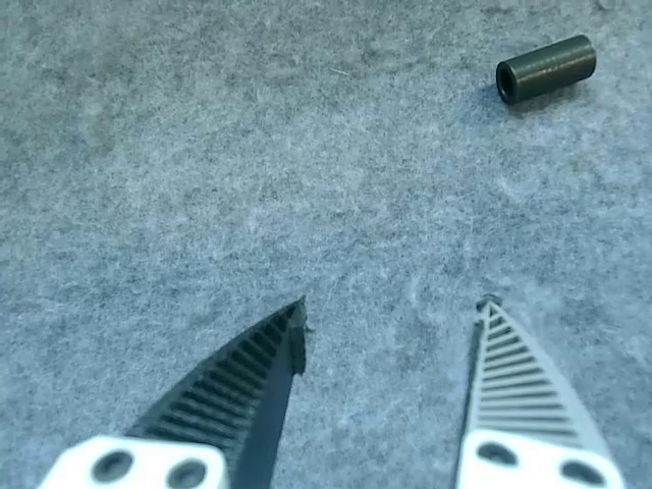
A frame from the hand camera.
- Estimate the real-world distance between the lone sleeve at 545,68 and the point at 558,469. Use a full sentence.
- Between the lone sleeve at 545,68 and the point at 558,469, the distance is 16.4 centimeters.
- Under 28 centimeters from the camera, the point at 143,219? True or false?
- true
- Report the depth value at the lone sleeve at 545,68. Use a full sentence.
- From the lens, the lone sleeve at 545,68 is about 18.4 centimeters away.
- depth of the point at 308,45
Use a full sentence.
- The range from the camera to the point at 308,45 is 21.4 centimeters.
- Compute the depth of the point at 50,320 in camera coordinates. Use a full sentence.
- The point at 50,320 is at a depth of 19.9 centimeters.
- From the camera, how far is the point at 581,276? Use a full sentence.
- Judging by eye, the point at 581,276 is 18.0 centimeters from the camera.
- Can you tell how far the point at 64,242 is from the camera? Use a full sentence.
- The scene depth at the point at 64,242 is 20.6 centimeters.
